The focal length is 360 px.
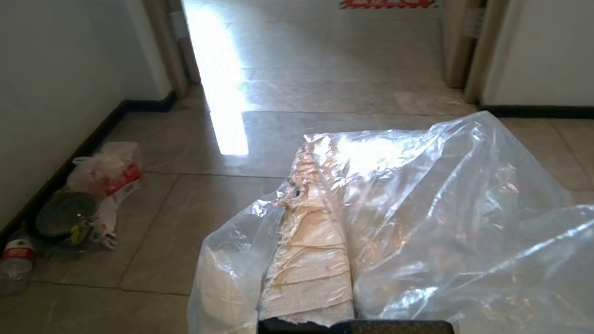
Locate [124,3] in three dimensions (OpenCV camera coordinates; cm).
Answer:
(-56.9, -53.7, 120.2)

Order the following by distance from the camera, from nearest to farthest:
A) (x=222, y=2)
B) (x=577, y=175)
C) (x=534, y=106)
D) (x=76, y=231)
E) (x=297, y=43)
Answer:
1. (x=76, y=231)
2. (x=577, y=175)
3. (x=534, y=106)
4. (x=297, y=43)
5. (x=222, y=2)

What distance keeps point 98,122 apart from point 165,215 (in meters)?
0.506

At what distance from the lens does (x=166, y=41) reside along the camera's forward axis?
1.345 meters

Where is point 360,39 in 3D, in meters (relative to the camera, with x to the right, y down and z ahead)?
(0.329, -0.662, 1.889)

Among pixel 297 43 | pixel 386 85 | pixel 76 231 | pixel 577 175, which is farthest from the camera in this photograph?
pixel 297 43

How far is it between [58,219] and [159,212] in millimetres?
243

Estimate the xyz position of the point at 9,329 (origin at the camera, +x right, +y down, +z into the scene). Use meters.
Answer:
(-0.634, 0.358, 0.805)

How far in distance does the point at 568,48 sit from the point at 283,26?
142.9cm

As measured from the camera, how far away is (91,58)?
122.8 cm

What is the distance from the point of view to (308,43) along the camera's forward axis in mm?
1889

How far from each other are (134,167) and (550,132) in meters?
1.341

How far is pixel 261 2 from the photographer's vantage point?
8.053 ft

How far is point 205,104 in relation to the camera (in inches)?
58.25

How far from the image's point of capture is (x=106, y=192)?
102.5cm

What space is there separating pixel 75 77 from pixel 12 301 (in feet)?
2.202

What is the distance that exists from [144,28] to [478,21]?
116.6 cm

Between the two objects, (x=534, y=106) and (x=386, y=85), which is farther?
(x=386, y=85)

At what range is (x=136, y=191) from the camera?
110.8 cm

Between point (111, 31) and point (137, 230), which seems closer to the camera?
point (137, 230)

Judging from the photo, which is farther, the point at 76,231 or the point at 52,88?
the point at 52,88

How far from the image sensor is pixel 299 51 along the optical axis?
1.809 meters

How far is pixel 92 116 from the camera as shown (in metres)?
1.251
